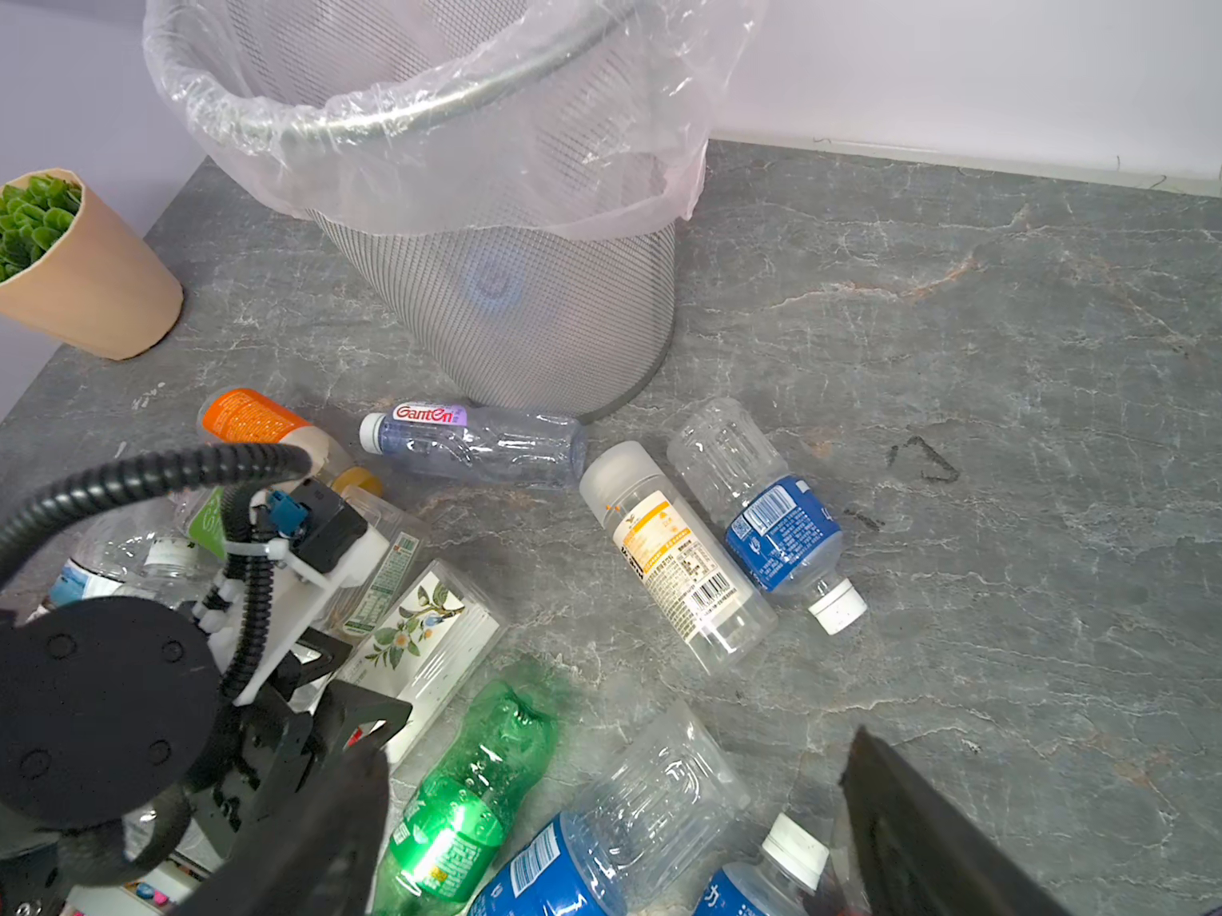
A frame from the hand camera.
If the green bottle located at (455, 821) should be pushed away from the orange label located at (242, 417), do the fingers go on its left or right side in the camera image? -> left
With a gradient filter shading the lower part of the frame, which of the orange label located at (242, 417) or the green bottle located at (455, 821) receives heavier shading? -> the green bottle
Which way does the blue label located at (786, 524) slide in the picture if it's pulled toward the green bottle located at (455, 821), right or left? -> left
In a Ken Burns effect going from the orange label located at (242, 417) to the blue label located at (786, 524), does the view drift left or right? -> right
